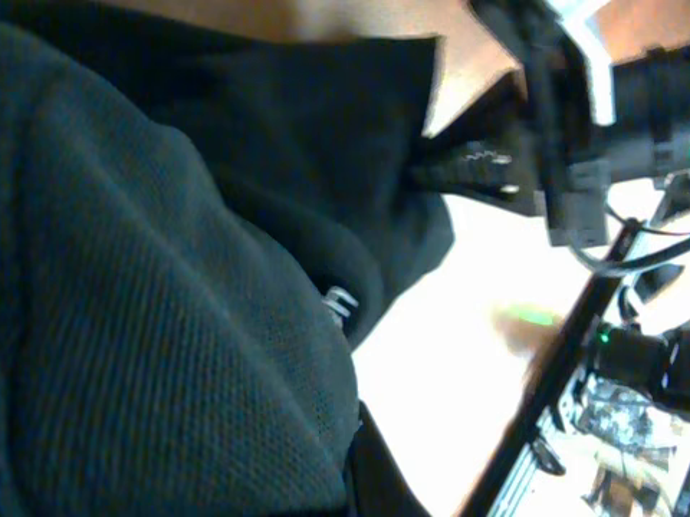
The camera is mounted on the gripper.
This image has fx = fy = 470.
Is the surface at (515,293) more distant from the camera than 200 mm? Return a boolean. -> True
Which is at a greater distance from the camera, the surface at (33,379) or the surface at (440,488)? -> The surface at (440,488).
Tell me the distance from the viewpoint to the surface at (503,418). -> 469 mm.
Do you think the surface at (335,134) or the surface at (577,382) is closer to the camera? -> The surface at (335,134).
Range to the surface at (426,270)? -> 291 mm.
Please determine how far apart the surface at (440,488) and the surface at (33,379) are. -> 409 mm.
